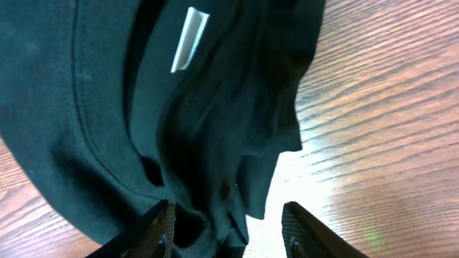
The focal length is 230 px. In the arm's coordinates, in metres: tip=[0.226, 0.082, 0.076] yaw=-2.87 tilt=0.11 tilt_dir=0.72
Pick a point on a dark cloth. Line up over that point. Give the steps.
Dark cloth: at (79, 60)
Going straight down, the gripper lands at: (238, 130)
Offset right in the picture: about -0.111 m
Offset up in the picture: about 0.042 m
Picture right, in the arm's axes = (cos(yaw), sin(yaw)) = (cos(-2.87), sin(-2.87)) = (-0.963, -0.268)
Picture up, in the arm's axes = (-sin(yaw), cos(yaw)) = (0.268, -0.963)
Move = offset right * picture right + offset up * picture up = -0.111 * (-0.963, -0.268) + 0.042 * (0.268, -0.963) = (0.118, -0.011) m
New position = tip + move = (0.226, 0.082) + (0.118, -0.011) = (0.344, 0.071) m
Distance to move = sqrt(0.118^2 + (-0.011)^2) = 0.119 m
Lined up already (within 0.02 m)? 0.119 >= 0.02, so no
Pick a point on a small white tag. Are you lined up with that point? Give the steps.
Small white tag: at (185, 50)
Going straight down, the gripper lands at: (238, 130)
Offset right in the picture: about -0.034 m
Offset up in the picture: about 0.051 m
Picture right, in the arm's axes = (cos(yaw), sin(yaw)) = (cos(-2.87), sin(-2.87)) = (-0.963, -0.268)
Picture up, in the arm's axes = (-sin(yaw), cos(yaw)) = (0.268, -0.963)
Move = offset right * picture right + offset up * picture up = -0.034 * (-0.963, -0.268) + 0.051 * (0.268, -0.963) = (0.046, -0.040) m
New position = tip + move = (0.226, 0.082) + (0.046, -0.040) = (0.272, 0.042) m
Distance to move = sqrt(0.046^2 + (-0.040)^2) = 0.061 m
Lined up (within 0.02 m)? 0.061 >= 0.02, so no
